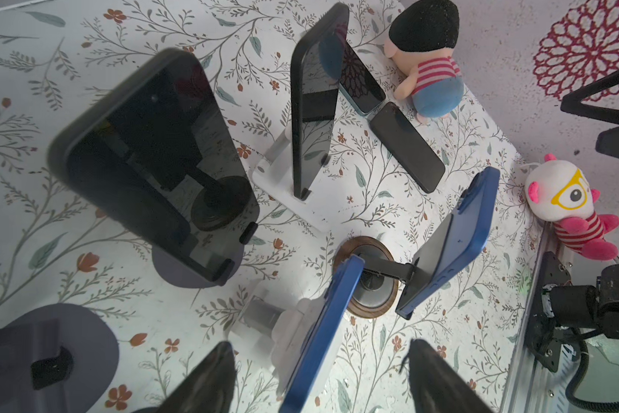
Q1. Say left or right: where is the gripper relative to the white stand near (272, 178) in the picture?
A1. right

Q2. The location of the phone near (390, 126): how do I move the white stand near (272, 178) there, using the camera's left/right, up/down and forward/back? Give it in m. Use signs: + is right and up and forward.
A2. [0.167, 0.091, 0.106]

